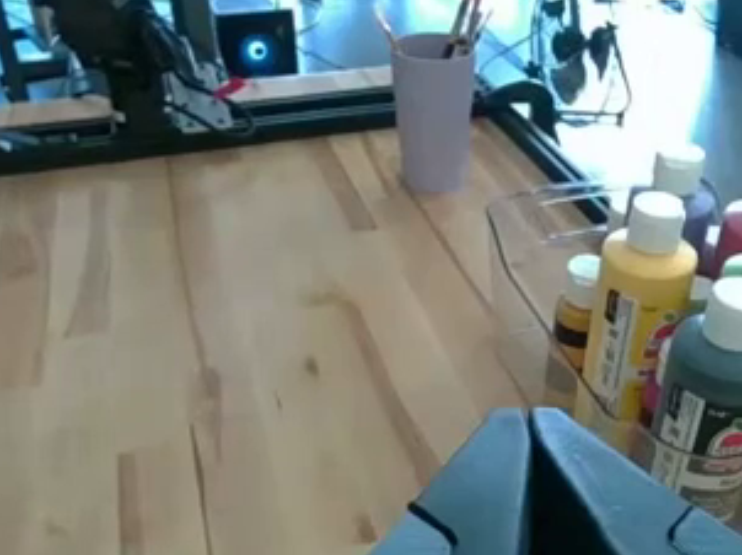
Before the grasp: does the purple cup fit within a 2.7 centimetres grip aperture?
No.
What's the biggest dimension of the purple cup? Roughly is fine. Say it as you would aloud.
Fourteen centimetres.
depth of the carried bottle at (728, 357)
Roughly is fine. Say it as you would aloud.
Thirty-four centimetres.
